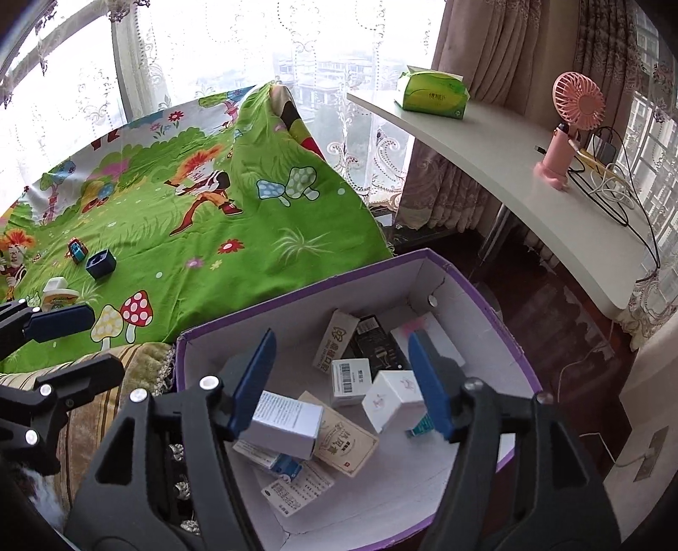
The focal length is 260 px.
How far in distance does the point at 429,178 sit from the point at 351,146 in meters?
0.33

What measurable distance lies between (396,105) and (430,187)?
530mm

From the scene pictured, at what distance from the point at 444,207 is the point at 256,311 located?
974 mm

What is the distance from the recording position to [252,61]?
0.51 m

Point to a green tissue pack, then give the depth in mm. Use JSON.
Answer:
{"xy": [432, 96], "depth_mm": 401}

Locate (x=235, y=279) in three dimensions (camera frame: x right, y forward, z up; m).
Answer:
(-0.115, 0.263, -0.017)

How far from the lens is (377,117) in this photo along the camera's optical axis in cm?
78.6

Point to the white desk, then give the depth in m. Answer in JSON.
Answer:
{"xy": [509, 170], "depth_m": 0.291}

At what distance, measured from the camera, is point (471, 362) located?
0.920 feet

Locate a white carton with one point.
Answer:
[284, 424]

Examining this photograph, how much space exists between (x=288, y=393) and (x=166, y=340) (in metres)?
0.15

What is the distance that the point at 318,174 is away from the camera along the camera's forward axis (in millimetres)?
346

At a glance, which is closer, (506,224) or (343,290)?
(343,290)

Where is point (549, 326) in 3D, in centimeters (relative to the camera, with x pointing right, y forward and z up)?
(102.4, 96.7, -31.1)

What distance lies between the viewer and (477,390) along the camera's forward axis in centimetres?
6.8

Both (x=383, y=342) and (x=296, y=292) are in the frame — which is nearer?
(x=296, y=292)

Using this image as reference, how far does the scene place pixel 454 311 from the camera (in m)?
0.30

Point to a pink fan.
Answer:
[570, 127]

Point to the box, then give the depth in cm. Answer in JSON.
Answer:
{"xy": [297, 297], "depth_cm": 26.0}

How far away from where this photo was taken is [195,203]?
1.237ft

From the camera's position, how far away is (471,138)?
1.186ft

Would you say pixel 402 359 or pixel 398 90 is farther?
pixel 398 90
